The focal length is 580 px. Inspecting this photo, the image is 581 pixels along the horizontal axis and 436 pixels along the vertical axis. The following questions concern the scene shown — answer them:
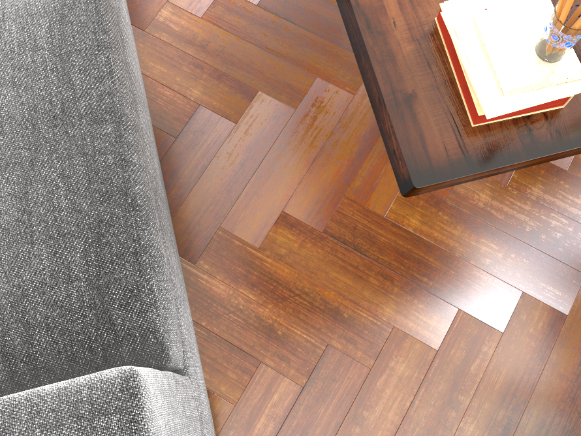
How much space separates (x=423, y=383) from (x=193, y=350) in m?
0.62

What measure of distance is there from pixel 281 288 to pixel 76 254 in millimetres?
582

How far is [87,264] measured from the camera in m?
1.27

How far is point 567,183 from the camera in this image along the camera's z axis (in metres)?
1.71

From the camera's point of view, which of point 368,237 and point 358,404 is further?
point 368,237

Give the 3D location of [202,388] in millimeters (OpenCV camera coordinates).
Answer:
(-225, 433, 1468)

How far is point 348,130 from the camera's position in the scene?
5.85ft

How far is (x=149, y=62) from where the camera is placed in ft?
6.15

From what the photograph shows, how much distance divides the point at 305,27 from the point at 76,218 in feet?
3.32

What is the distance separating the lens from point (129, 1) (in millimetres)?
1950

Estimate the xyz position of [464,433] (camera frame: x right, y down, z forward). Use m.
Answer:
(0.46, 0.57, 1.50)

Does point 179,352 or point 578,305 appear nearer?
point 179,352

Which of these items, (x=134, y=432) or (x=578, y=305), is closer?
(x=134, y=432)

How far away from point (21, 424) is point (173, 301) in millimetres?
470

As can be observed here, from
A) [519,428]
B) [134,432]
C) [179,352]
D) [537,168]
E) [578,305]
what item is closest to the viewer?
[134,432]

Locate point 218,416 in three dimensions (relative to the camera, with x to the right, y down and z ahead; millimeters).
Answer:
(-192, 528, 1533)

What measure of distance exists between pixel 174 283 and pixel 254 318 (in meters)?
0.26

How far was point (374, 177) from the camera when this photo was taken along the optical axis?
1.74 metres

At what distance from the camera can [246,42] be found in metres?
1.89

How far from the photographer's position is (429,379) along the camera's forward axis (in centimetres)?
155

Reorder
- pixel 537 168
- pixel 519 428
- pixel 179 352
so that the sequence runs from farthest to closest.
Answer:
pixel 537 168, pixel 519 428, pixel 179 352

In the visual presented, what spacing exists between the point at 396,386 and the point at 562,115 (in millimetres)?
873

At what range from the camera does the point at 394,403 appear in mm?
1531
